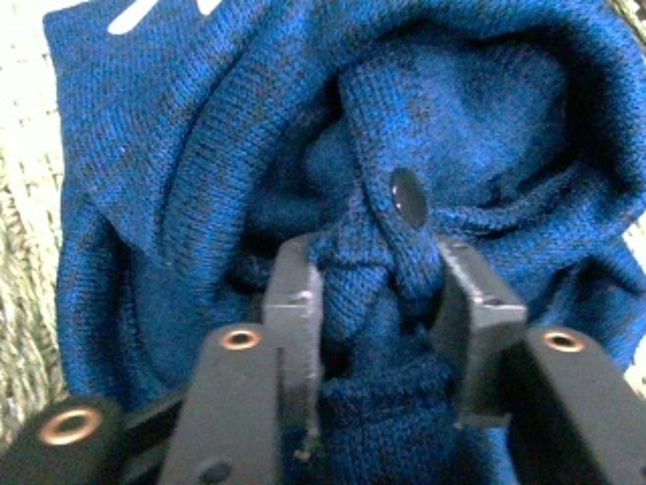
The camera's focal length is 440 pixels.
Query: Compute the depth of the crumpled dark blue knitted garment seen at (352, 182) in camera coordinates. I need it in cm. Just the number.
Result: 9.4
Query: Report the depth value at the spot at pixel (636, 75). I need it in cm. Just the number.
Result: 8.4
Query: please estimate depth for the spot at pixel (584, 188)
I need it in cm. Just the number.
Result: 9.6
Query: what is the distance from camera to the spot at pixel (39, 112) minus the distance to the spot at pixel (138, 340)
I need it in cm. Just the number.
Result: 5.3
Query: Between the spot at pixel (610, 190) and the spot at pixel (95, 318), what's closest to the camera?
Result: spot at pixel (610, 190)
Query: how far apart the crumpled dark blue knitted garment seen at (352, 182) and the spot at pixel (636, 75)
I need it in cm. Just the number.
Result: 6.0
